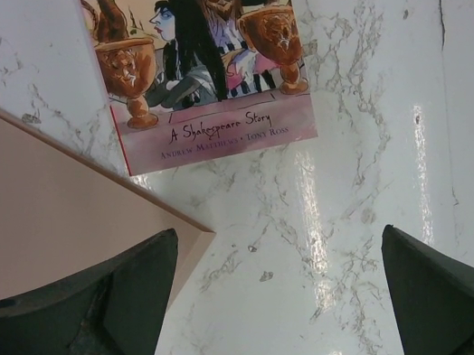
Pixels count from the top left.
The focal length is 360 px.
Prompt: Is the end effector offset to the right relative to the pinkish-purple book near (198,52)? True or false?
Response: True

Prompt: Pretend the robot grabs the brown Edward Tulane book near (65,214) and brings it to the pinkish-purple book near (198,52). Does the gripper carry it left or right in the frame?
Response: Right

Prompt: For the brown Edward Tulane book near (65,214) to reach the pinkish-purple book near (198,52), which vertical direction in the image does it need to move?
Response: Up

